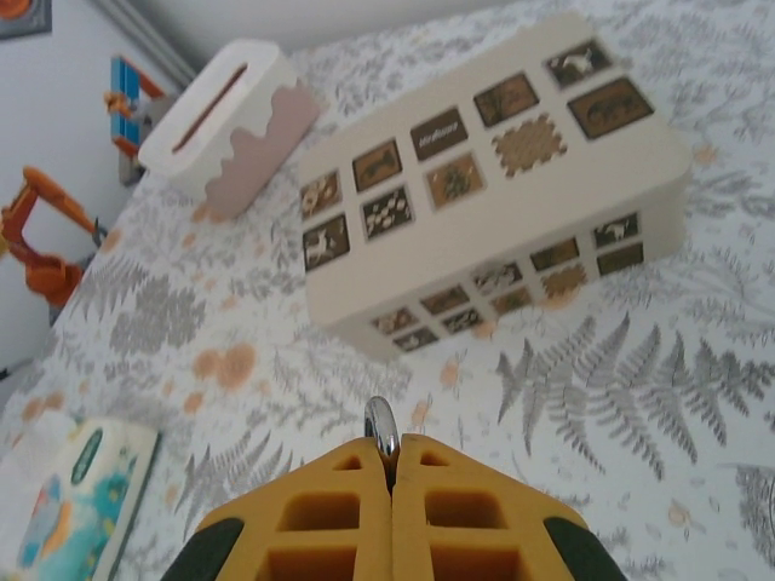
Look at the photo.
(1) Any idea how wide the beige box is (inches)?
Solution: 9.5
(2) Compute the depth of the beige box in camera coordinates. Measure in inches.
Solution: 11.5
